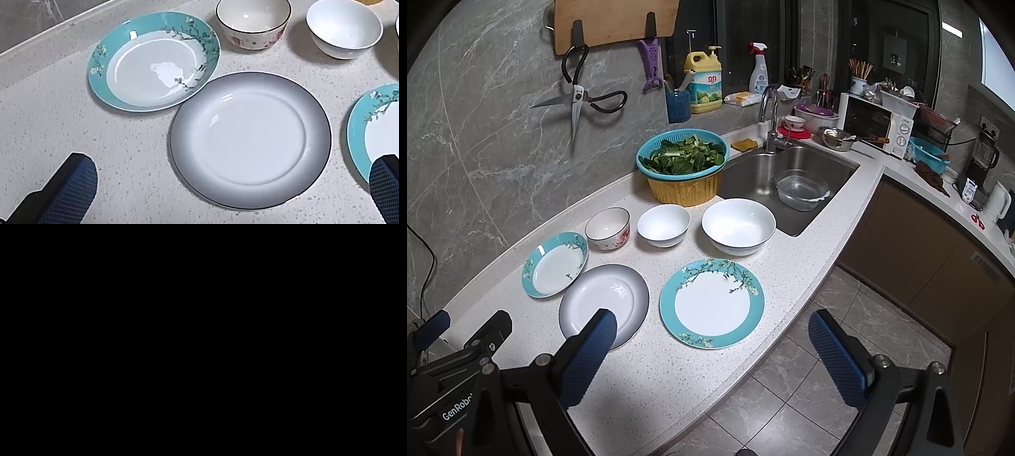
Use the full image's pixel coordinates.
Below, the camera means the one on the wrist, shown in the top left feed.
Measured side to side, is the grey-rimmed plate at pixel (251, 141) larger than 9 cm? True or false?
true

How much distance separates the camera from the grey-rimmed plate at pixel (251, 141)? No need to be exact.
44 cm

